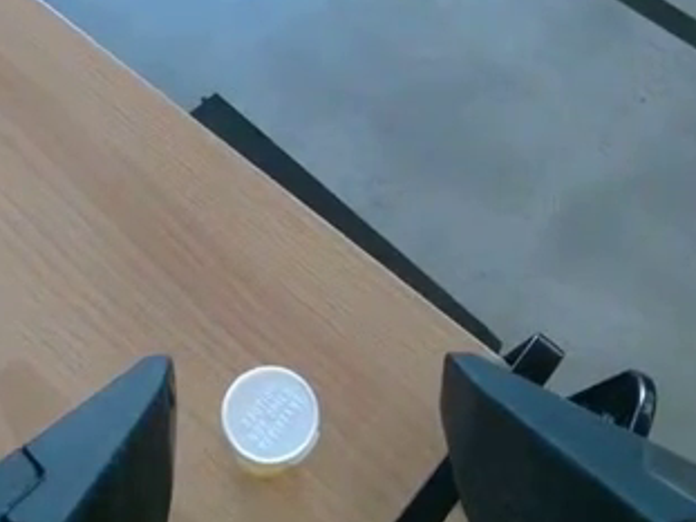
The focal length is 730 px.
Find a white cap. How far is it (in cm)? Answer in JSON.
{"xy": [269, 402], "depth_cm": 19.6}
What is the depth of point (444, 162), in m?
1.45
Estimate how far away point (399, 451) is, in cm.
25.2
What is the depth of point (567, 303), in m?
1.34
